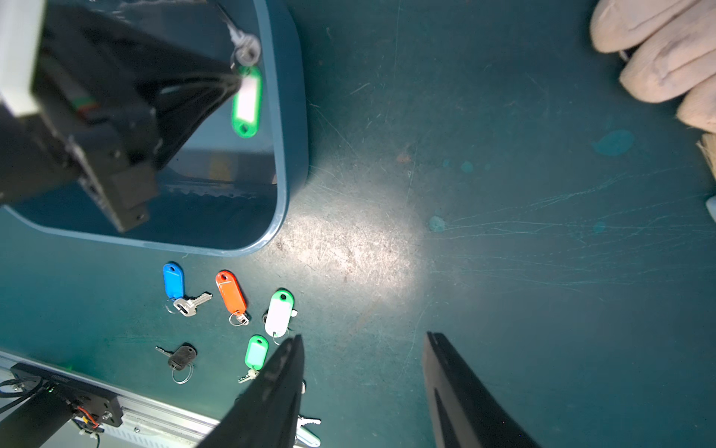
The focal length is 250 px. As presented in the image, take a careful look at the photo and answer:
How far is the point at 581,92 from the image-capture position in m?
0.15

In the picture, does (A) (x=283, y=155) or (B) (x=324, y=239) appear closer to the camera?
(A) (x=283, y=155)

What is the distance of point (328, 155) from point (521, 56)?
0.451ft

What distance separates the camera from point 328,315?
0.25 meters

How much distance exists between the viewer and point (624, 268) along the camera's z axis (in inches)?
7.15

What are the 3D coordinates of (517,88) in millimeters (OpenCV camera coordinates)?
(101, -74, 158)

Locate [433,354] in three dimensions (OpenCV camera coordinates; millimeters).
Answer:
(26, 45, 87)

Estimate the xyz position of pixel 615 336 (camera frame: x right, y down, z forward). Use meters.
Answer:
(0.207, 0.091, 0.200)

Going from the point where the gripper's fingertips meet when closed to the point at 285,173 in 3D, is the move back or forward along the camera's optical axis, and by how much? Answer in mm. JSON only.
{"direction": "forward", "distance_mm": 45}

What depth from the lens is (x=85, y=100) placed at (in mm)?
100

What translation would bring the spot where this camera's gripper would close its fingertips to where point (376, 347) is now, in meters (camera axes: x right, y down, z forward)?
(0.015, 0.072, 0.158)

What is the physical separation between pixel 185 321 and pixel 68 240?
0.16 m

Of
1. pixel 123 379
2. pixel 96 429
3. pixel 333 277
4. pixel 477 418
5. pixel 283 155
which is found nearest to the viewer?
pixel 477 418

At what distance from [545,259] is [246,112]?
250 mm

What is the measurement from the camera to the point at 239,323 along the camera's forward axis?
11.04 inches

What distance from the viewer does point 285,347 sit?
0.09 m

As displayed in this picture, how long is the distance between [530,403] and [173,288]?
38.2 cm

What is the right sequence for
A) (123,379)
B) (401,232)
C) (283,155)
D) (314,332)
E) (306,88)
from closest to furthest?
1. (283,155)
2. (306,88)
3. (401,232)
4. (314,332)
5. (123,379)

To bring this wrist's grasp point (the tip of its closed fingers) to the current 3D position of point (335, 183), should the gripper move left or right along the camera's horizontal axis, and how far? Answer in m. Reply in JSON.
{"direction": "left", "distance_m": 0.022}

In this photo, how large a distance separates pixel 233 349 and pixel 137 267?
0.452ft

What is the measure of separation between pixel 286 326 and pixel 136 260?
183 mm

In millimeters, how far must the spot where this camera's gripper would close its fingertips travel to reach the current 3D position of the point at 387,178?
126

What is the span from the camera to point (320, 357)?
0.27 m

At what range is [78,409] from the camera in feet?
1.30

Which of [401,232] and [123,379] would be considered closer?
[401,232]

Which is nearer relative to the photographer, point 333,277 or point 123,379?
point 333,277

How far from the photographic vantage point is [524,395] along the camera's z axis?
237mm
